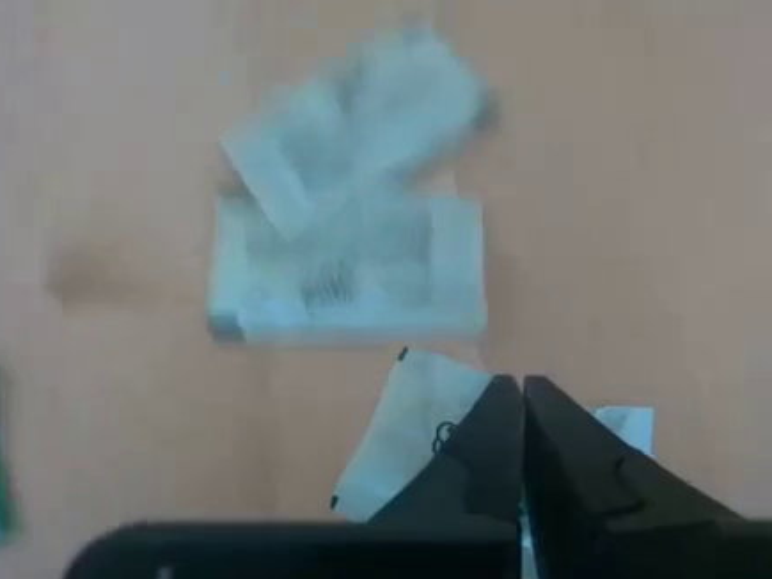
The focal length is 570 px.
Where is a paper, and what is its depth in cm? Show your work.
Position in the image: (386, 112)
Endpoints: (253, 194), (463, 64)
Size in pixels = √((463 - 253)² + (194 - 64)²) = 247 px
Real size ≈ 6.2 cm
Depth = focal length × real size / size in pixels = 570 × 6.2 / 247 = 14.3 cm
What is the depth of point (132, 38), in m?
0.144
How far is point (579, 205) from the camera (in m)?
0.137
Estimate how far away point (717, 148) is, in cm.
14.1
